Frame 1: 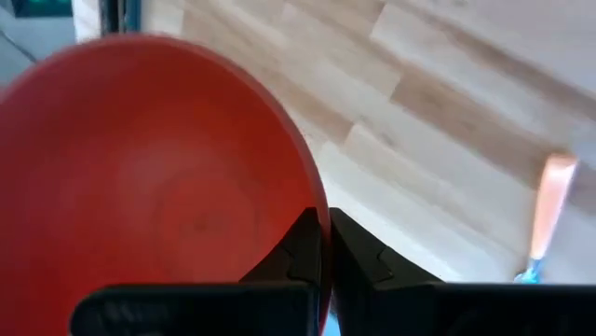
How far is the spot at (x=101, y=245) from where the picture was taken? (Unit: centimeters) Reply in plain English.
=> From the viewpoint of this photo, the spot at (x=101, y=245) is 14.3 cm away.
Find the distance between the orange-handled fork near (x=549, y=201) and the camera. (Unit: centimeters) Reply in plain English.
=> The camera sees the orange-handled fork near (x=549, y=201) at a depth of 27.4 cm.
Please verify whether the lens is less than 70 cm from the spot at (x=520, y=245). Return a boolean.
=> true
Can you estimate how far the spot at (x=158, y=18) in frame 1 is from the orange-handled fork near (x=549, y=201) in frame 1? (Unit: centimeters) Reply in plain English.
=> The orange-handled fork near (x=549, y=201) in frame 1 and the spot at (x=158, y=18) in frame 1 sit about 53.3 cm from each other.
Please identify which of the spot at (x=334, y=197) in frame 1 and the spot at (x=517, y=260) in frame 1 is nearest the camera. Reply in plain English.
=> From the camera's viewpoint, the closer of the spot at (x=334, y=197) in frame 1 and the spot at (x=517, y=260) in frame 1 is the spot at (x=517, y=260) in frame 1.
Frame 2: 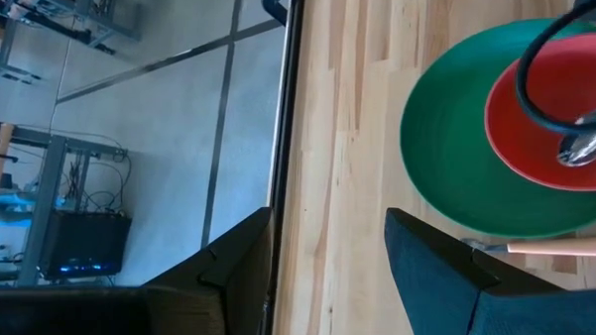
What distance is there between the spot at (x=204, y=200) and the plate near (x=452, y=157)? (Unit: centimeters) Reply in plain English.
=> The actual distance between the spot at (x=204, y=200) and the plate near (x=452, y=157) is close to 208.7 cm.
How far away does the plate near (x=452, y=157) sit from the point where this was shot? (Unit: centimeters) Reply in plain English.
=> The distance from the camera to the plate near (x=452, y=157) is 41.1 cm.
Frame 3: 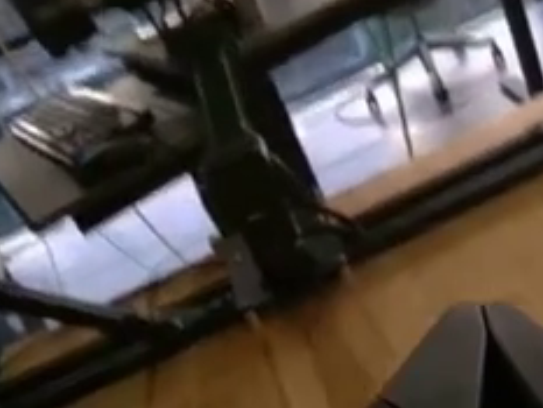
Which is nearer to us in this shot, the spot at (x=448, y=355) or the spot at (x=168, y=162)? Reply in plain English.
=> Of the spot at (x=448, y=355) and the spot at (x=168, y=162), the camera is closer to the spot at (x=448, y=355).
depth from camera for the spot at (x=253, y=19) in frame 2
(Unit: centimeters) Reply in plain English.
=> The distance from the camera to the spot at (x=253, y=19) in frame 2 comes out to 228.9 cm.
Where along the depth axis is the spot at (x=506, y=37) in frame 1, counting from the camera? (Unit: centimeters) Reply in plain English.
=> The z-distance from the camera to the spot at (x=506, y=37) in frame 1 is 24.2 cm.
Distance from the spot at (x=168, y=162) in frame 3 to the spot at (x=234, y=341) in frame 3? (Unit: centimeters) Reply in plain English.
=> Straight-line distance, the spot at (x=234, y=341) in frame 3 to the spot at (x=168, y=162) in frame 3: 42.3 cm.
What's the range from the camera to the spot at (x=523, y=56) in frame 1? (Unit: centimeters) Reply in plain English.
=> The distance between the lens and the spot at (x=523, y=56) in frame 1 is 24.2 cm.
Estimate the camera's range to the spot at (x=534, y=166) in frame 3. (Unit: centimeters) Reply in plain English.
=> The image puts the spot at (x=534, y=166) in frame 3 at a depth of 82.2 cm.
